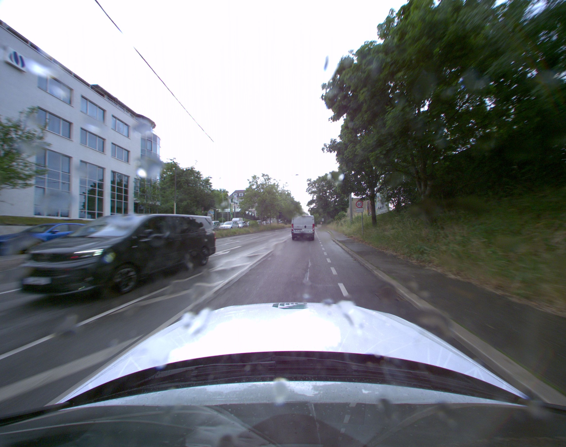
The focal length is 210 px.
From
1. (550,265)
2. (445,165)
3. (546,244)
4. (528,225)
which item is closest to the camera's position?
(550,265)

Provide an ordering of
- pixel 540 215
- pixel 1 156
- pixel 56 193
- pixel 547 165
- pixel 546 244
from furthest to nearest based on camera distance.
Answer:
pixel 56 193 > pixel 1 156 > pixel 547 165 > pixel 540 215 > pixel 546 244

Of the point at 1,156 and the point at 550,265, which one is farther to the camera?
the point at 1,156

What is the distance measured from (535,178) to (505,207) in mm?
1191

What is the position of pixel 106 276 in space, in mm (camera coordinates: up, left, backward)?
(-1099, 3703, -4337)

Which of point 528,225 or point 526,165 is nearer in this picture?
point 528,225

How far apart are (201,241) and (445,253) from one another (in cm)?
822

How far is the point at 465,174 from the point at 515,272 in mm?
6202

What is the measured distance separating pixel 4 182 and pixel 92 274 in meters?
16.8

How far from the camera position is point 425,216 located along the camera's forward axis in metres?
9.90

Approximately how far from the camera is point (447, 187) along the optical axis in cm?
1224

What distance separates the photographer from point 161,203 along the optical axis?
31.2 m

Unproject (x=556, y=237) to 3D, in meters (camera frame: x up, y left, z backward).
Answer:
(-0.33, -5.78, -4.54)

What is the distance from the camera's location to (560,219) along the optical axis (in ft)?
17.3

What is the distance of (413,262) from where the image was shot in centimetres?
707

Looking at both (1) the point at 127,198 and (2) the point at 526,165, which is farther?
(1) the point at 127,198

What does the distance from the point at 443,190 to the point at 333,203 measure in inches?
1749

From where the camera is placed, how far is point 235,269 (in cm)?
683

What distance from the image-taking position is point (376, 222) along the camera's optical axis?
1761 cm

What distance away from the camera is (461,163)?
349 inches

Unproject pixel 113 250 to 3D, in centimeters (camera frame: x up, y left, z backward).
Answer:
(-58, 368, -449)

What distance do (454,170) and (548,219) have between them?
6266mm

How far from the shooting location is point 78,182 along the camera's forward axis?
21542 millimetres
